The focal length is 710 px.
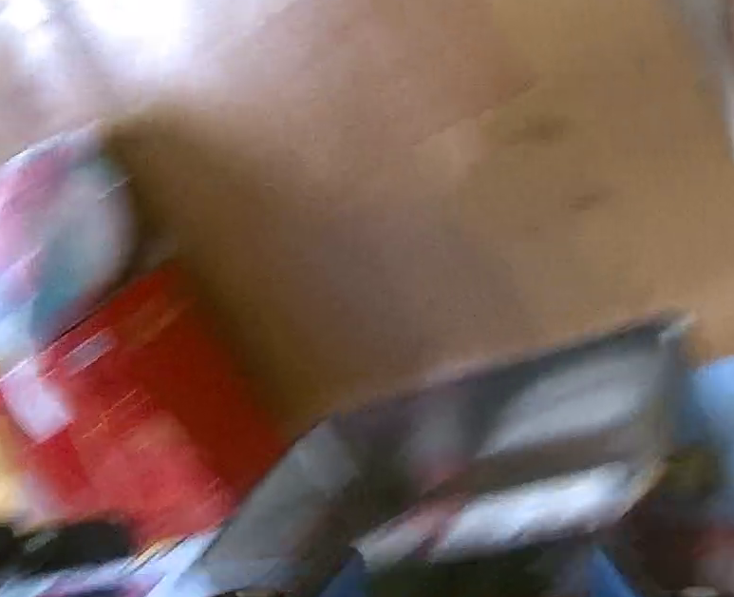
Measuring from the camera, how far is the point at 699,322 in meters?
0.385

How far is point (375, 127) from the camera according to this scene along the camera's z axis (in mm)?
451

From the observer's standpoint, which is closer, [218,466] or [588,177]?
[588,177]

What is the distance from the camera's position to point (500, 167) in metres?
0.414

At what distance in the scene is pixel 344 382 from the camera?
21.70 inches

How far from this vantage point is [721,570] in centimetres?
20.3

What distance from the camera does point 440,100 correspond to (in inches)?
16.44

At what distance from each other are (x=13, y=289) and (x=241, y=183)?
193 mm

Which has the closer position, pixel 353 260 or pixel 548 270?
pixel 548 270

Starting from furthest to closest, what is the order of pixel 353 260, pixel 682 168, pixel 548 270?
1. pixel 353 260
2. pixel 548 270
3. pixel 682 168

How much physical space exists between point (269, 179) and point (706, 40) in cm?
30.9

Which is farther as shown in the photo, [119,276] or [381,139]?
[119,276]

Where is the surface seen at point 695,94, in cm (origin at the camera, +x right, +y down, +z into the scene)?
(17.0, -11.5, 34.3)

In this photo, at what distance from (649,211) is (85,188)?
1.441 ft

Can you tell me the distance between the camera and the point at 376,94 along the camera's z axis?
0.440 meters

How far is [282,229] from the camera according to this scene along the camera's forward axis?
20.61 inches

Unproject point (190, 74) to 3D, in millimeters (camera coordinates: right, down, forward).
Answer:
(-135, -169, 506)

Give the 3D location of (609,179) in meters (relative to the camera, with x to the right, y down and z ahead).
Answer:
(0.132, -0.069, 0.377)

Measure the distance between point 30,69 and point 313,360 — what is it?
37.9 cm

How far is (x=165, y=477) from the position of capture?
52.5cm

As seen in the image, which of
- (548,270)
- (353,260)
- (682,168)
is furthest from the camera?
(353,260)

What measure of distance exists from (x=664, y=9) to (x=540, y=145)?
0.107 metres

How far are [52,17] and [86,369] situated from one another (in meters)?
0.304
